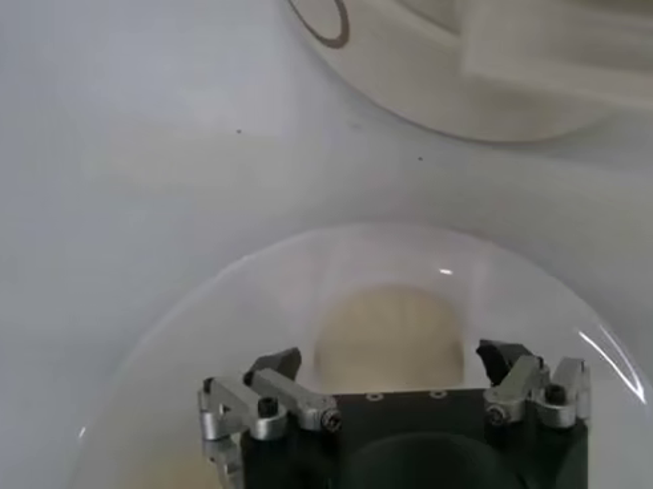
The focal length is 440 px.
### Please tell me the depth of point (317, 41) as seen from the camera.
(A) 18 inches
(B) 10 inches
B

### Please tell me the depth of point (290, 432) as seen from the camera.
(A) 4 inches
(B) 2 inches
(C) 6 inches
C

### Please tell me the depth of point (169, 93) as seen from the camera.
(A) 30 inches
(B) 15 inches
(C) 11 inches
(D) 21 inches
C

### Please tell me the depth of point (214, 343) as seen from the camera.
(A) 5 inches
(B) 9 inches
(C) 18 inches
B

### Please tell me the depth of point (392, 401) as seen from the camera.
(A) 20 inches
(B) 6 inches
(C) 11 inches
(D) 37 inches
B

